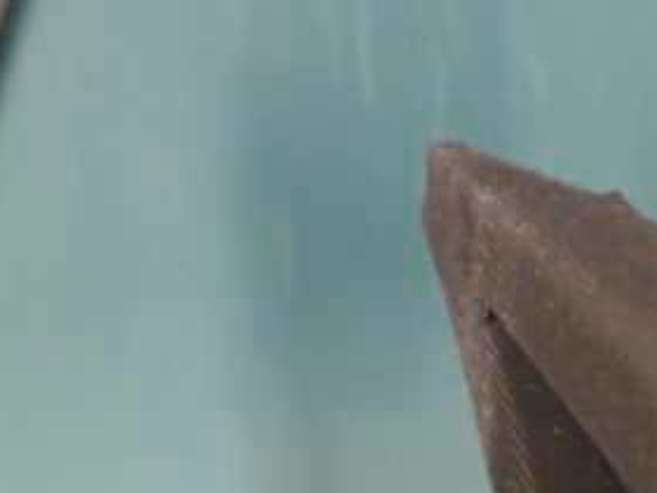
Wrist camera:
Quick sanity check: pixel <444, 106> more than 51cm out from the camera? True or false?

false

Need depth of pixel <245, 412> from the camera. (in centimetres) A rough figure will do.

21cm

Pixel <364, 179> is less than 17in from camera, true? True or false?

true

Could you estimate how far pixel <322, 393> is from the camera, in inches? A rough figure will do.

8in

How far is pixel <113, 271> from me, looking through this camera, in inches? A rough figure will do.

8in

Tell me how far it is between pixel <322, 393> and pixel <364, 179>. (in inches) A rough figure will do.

1in

